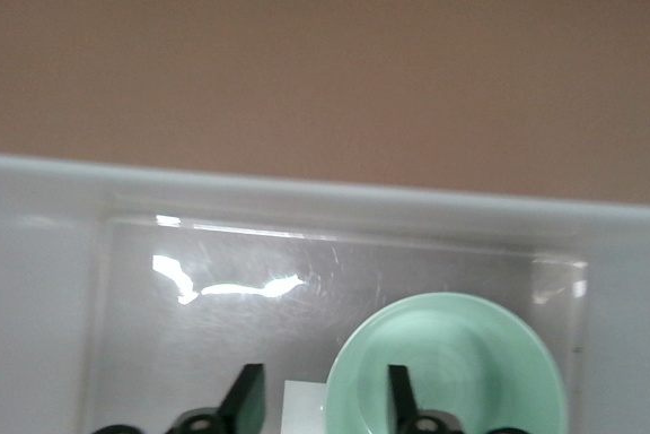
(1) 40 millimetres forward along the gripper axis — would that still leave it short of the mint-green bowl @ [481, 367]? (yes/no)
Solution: yes
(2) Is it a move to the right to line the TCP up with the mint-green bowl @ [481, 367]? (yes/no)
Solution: yes
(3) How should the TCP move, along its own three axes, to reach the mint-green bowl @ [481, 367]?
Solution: right 88 millimetres, down 22 millimetres, forward 95 millimetres
